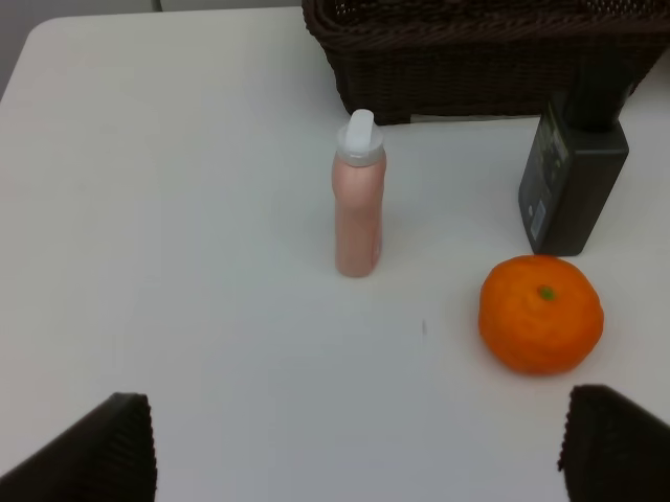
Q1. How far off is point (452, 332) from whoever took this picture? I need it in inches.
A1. 16.0 in.

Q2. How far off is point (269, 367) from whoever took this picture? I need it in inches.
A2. 15.5 in.

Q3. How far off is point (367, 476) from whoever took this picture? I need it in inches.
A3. 13.9 in.

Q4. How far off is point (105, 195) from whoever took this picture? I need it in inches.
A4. 18.9 in.

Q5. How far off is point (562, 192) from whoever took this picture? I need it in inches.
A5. 15.2 in.

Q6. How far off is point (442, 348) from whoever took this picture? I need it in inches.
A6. 15.8 in.

